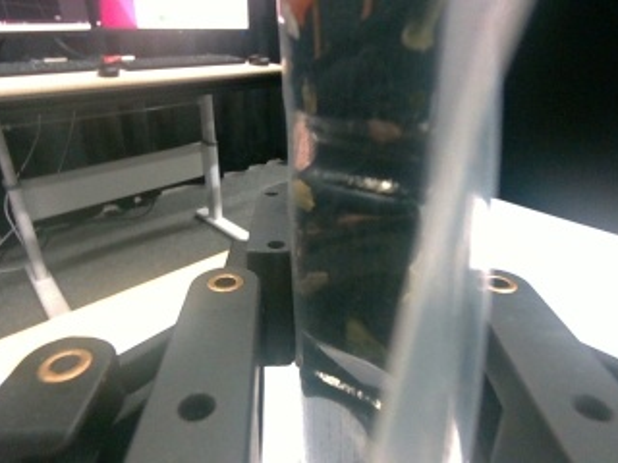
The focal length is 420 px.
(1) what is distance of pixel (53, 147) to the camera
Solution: 1.79 m
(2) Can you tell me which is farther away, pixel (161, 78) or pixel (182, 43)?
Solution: pixel (182, 43)
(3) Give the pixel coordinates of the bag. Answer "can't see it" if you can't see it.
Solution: (364, 193)
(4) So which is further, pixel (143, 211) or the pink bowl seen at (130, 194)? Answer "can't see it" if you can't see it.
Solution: can't see it
